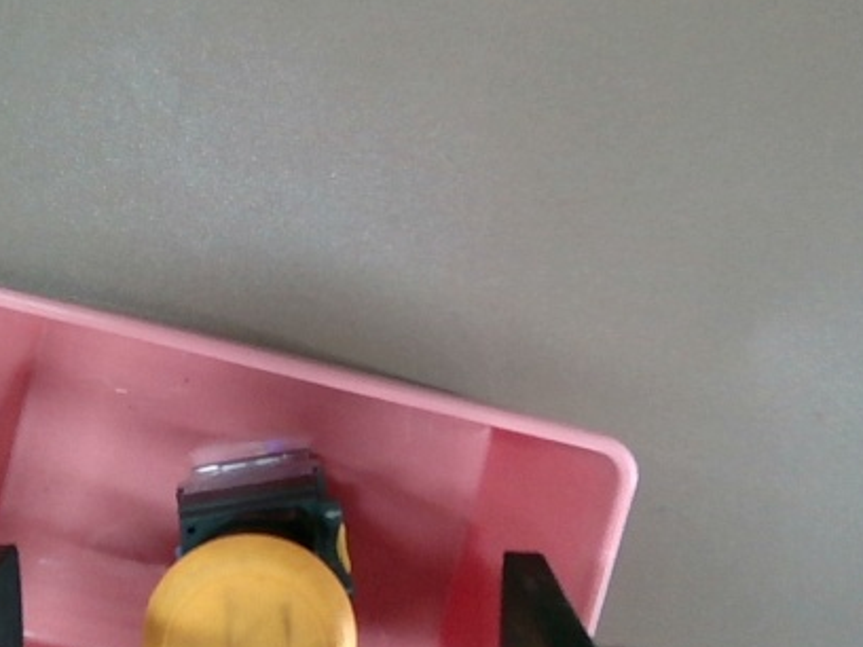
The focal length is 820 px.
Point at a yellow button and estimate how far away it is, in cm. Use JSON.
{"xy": [248, 635], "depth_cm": 14.4}
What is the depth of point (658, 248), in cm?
23.0
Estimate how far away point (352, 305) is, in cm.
22.5
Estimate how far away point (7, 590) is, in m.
0.144
